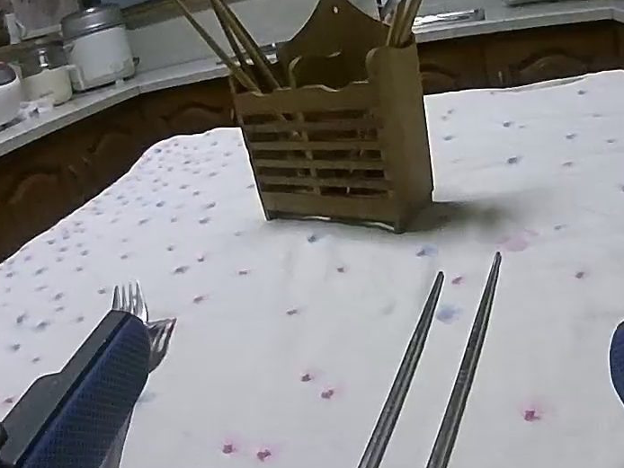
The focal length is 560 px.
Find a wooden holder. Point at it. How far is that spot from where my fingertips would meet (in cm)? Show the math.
Where the fingertips would meet: at (380, 307), depth ≈ 12.9 cm
Wooden holder: at (337, 145), depth ≈ 42.8 cm
Ahead = object depth − fingertip depth = 42.8 − 12.9 = 29.9 cm
Right of the fingertips ≈ -3.1 cm
Down from the fingertips ≈ -4.4 cm
Total distance = √(ahead² + right² + down²) = √(29.9² + (-3.1)² + (-4.4)²) = 30.4 cm
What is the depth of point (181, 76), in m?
1.61
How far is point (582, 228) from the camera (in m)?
0.36
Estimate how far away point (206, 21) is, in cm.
212.7
